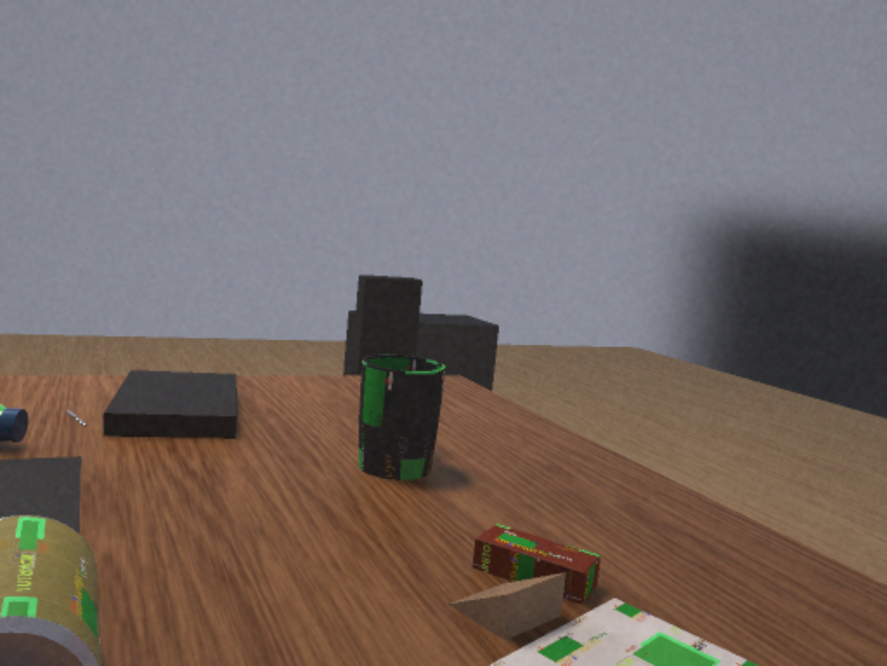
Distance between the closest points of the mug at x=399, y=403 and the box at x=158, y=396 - 13.5 cm
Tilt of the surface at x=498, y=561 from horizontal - 90°
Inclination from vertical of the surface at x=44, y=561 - 69°
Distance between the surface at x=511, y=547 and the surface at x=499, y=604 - 7.7 cm
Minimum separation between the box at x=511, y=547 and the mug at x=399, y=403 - 15.7 cm
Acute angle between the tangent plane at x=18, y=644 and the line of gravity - 0°
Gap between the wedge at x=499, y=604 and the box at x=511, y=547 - 0.7 cm
